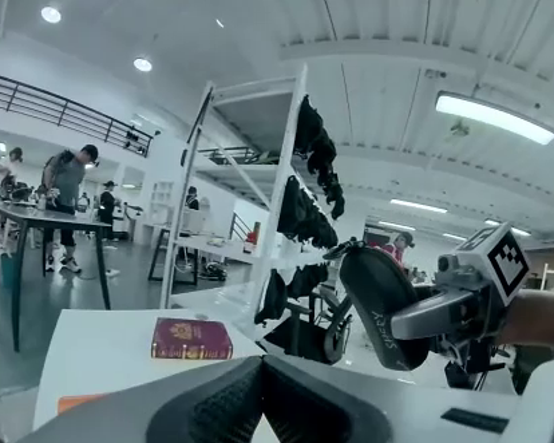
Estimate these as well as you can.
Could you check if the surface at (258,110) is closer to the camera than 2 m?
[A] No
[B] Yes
[B]
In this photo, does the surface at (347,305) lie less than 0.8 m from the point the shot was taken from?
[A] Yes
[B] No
[B]
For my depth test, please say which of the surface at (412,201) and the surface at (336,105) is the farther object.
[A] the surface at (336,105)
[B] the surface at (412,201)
[B]
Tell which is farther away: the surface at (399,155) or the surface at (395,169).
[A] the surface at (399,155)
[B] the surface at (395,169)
[B]
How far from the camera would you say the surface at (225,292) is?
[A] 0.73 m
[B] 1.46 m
[B]
